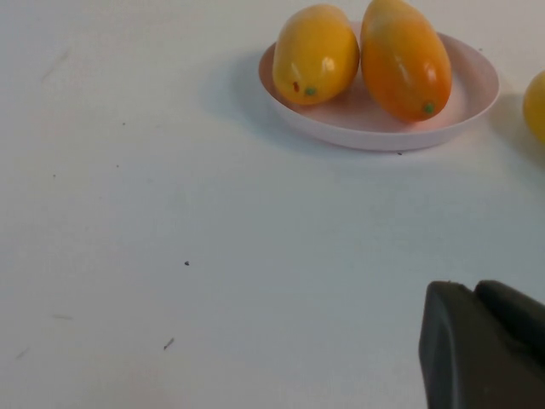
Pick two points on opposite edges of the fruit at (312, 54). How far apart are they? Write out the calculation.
True size ≈ 6.2 cm
Endpoints: (274, 54), (358, 54)
Apparent size = 358 − 274 = 84 px
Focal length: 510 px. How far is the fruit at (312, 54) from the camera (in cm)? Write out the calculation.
Distance = focal length × true size / apparent size = 510 × 6.2 / 84 = 37.6 cm
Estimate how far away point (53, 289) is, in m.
0.28
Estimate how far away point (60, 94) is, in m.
0.42
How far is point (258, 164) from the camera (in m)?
0.35
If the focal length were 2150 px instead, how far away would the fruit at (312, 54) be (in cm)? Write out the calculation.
Distance = focal length × true size / apparent size = 2150 × 6.2 / 84 = 158.7 cm
